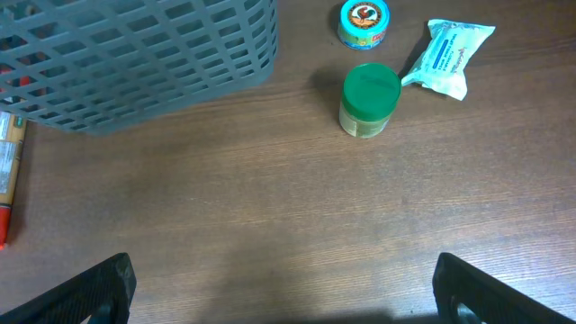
how far is the white-green packet from the camera along each axis (x right, y down, z forward)? give three numbers in cm.
Answer: [24.1, -17.1, 40.0]
Identify the green-lidded jar and give its position relative to the camera as x, y, z in cm, using the axes x right, y down, z forward.
Answer: [10.2, -8.6, 33.9]
